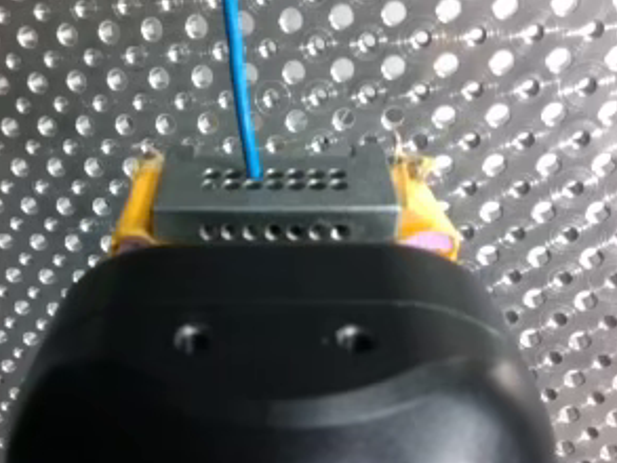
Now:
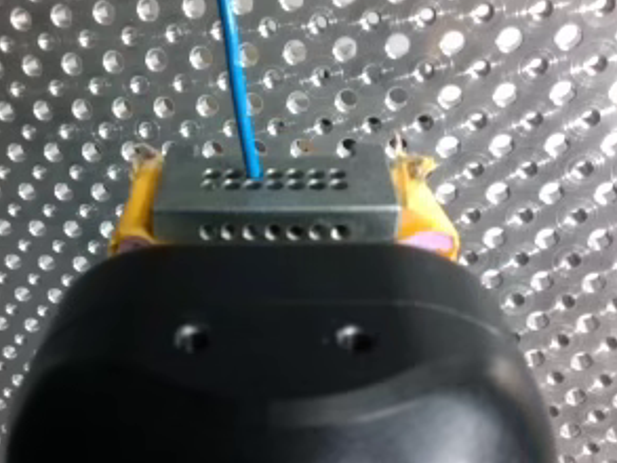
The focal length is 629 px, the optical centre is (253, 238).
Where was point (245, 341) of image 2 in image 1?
on the gripper
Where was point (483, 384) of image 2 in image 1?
on the gripper
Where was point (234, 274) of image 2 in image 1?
on the gripper
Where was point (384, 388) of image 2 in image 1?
on the gripper
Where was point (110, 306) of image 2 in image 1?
on the gripper
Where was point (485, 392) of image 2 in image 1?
on the gripper
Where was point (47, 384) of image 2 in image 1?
on the gripper
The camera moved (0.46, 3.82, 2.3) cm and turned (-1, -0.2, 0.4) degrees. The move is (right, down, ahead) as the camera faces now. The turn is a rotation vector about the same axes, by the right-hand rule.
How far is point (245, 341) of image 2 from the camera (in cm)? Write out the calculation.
In image 1: it moves with the camera, so can't triangulate
Depth by eye ≈ 7.7 cm
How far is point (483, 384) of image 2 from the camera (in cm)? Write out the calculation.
In image 1: it moves with the camera, so can't triangulate
Depth by eye ≈ 7.5 cm
